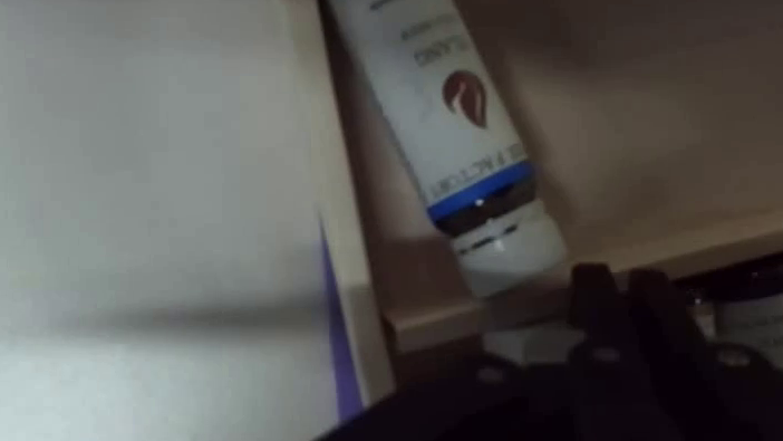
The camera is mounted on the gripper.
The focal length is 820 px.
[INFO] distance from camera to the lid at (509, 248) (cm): 17
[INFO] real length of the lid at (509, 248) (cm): 2
